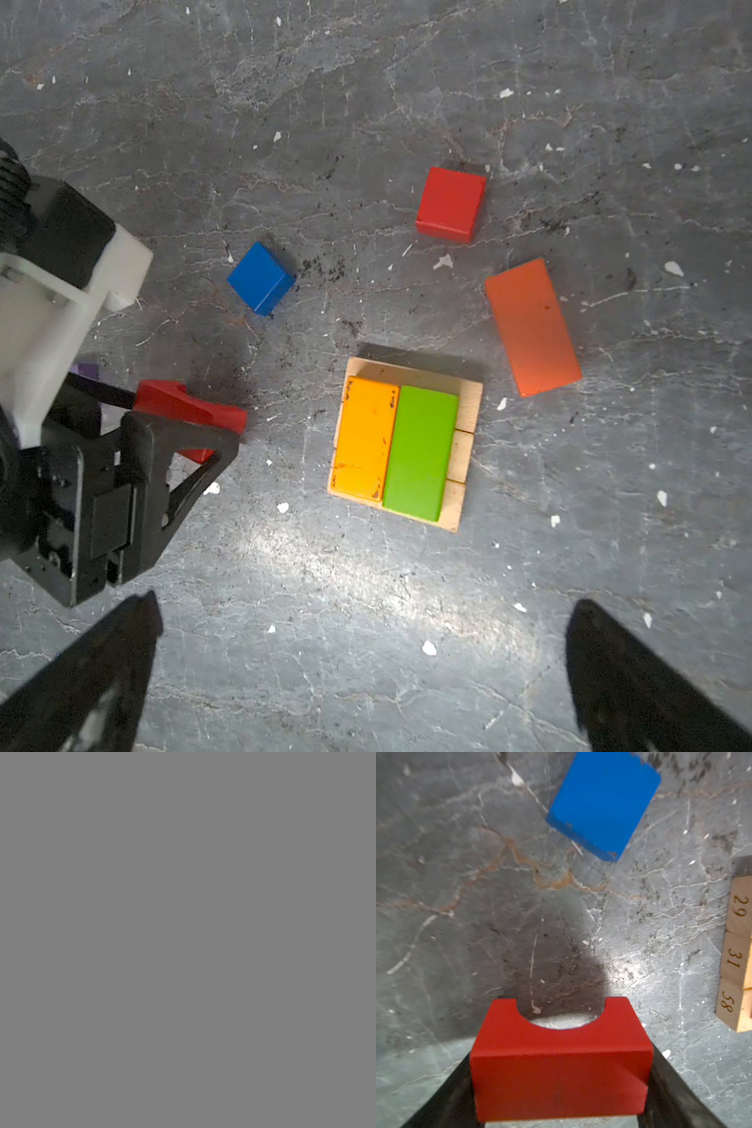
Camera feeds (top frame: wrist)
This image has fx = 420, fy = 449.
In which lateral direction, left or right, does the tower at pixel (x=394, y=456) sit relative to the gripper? right
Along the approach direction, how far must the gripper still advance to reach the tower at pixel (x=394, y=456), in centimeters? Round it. 11 cm
